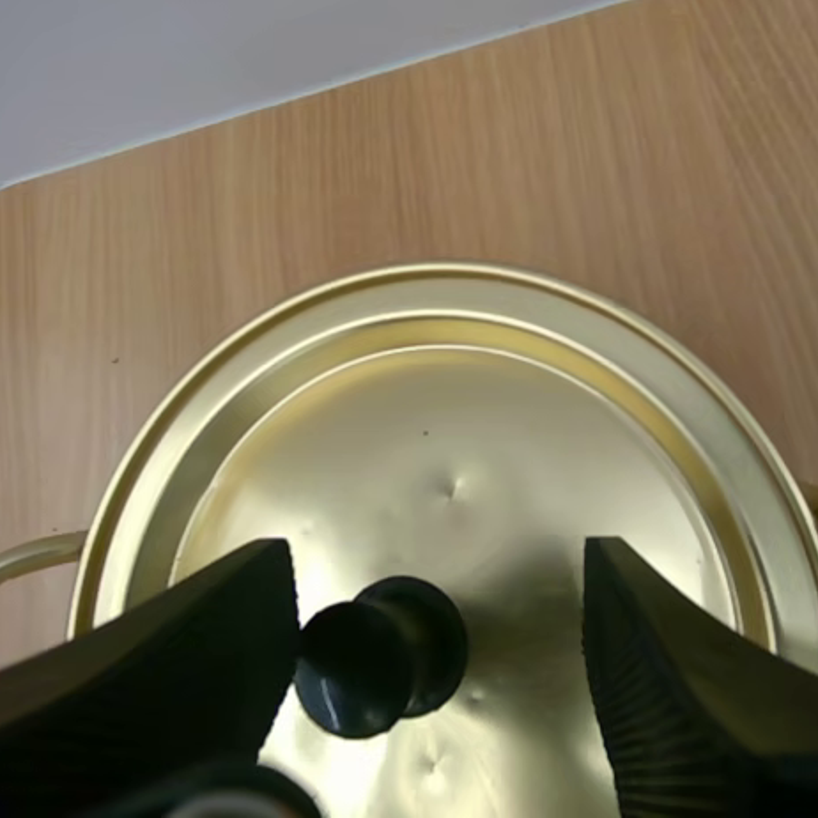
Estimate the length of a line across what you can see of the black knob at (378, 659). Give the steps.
Actual span ≈ 3.2 cm
Edges: (301, 698), (461, 618)
Apparent span = √((461 - 301)² + (698 - 618)²) = 179 px
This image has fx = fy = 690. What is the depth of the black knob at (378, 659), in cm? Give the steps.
Distance = focal length × actual span / apparent span = 690 × 3.2 / 179 = 12.3 cm
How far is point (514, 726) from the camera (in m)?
0.133
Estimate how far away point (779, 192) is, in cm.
21.3
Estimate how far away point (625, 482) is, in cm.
13.8
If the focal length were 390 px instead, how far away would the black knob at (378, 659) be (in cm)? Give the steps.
Distance = focal length × actual span / apparent span = 390 × 3.2 / 179 = 7.0 cm
